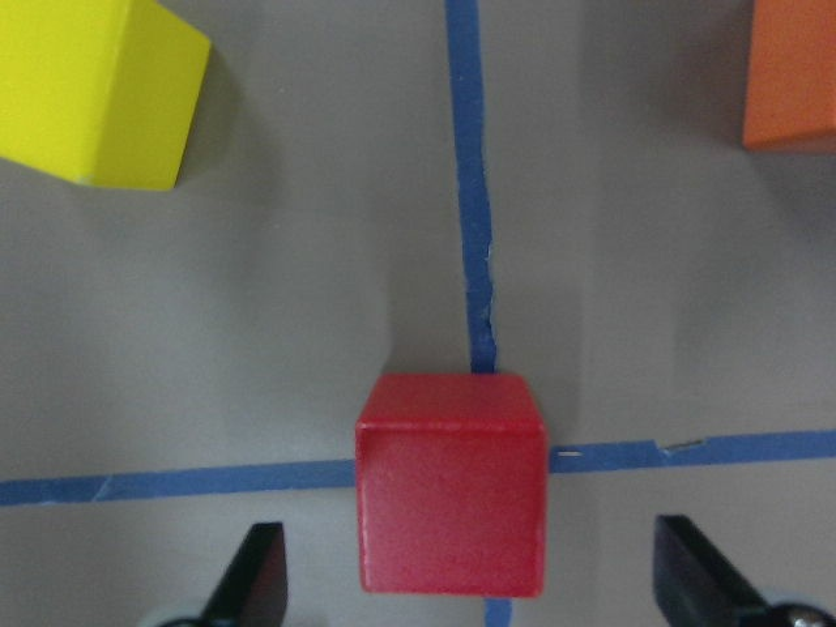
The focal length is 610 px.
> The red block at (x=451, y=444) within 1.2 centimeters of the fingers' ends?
no
